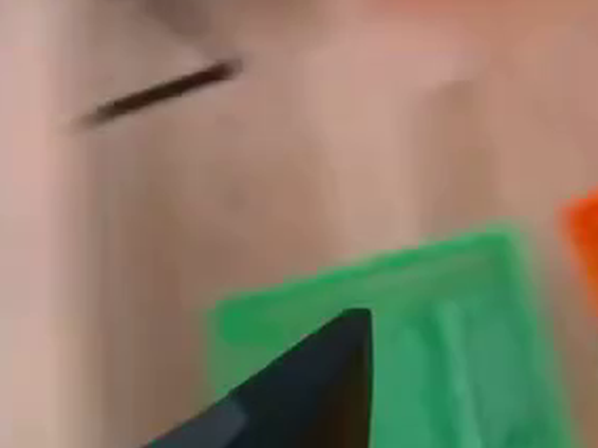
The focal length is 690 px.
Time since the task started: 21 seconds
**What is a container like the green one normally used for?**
Holding small items

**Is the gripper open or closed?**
I can't tell, because only a dark part of it shows at the bottom edge.

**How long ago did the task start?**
21 seconds ago

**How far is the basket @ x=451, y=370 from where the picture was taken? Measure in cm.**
31.8

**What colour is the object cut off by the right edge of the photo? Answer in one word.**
Orange

